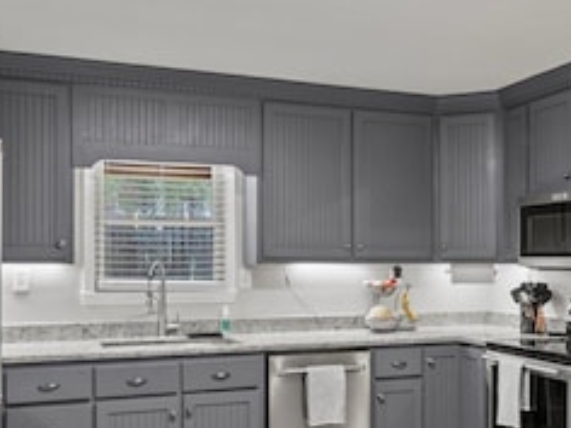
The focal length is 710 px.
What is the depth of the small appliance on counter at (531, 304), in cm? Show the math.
Opposite edges: (531, 280), (531, 334)
Physical size ≈ 34.3 cm
Size in pixels = 334 − 280 = 54 px
Distance from the camera = focal length × physical size / size in pixels = 710 × 34.3 / 54 = 451.0 cm
